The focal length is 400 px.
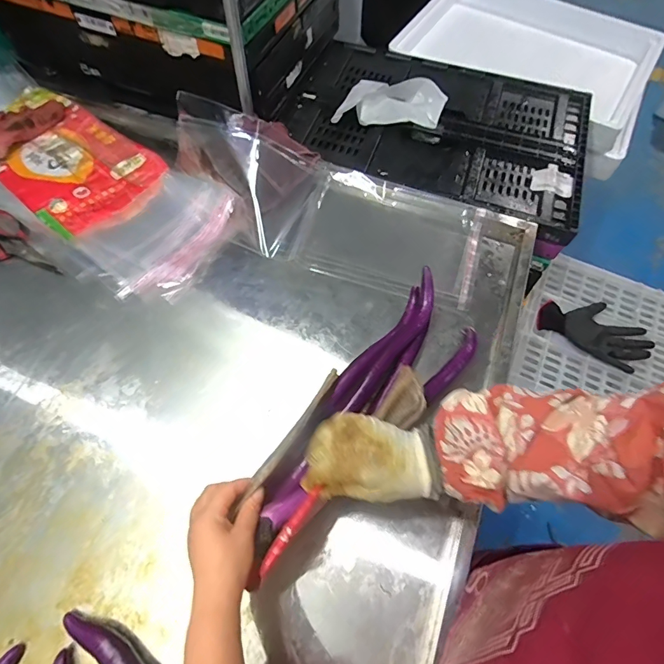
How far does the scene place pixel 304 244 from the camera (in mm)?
674

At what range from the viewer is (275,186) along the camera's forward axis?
2.270 feet

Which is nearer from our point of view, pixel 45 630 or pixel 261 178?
pixel 45 630

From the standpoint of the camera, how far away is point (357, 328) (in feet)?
1.988

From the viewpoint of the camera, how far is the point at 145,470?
50.9 centimetres

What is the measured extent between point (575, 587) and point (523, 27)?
1.379 metres

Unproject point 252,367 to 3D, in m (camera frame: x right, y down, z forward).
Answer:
(-0.116, 0.051, 0.587)

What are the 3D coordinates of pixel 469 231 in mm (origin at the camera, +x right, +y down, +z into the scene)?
(233, -170, 685)

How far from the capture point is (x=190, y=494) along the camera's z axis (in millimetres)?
503

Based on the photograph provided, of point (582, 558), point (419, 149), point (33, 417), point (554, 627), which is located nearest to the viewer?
point (554, 627)

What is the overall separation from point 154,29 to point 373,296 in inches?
22.15

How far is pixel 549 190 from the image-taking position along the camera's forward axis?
0.749 metres

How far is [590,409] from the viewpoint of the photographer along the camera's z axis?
0.341 meters

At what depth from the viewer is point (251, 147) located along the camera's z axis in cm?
68.2

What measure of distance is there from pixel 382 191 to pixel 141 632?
0.700 metres

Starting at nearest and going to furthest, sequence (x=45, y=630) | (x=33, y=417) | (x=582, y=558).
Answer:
(x=582, y=558) < (x=45, y=630) < (x=33, y=417)

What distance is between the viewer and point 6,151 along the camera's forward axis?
709mm

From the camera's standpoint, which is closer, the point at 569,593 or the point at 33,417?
the point at 569,593

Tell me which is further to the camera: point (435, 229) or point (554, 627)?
point (435, 229)

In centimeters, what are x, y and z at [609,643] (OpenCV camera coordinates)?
(13.6, 15.3, 19.9)

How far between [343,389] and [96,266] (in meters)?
0.440

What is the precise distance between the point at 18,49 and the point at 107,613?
1.034 m

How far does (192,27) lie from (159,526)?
720 mm
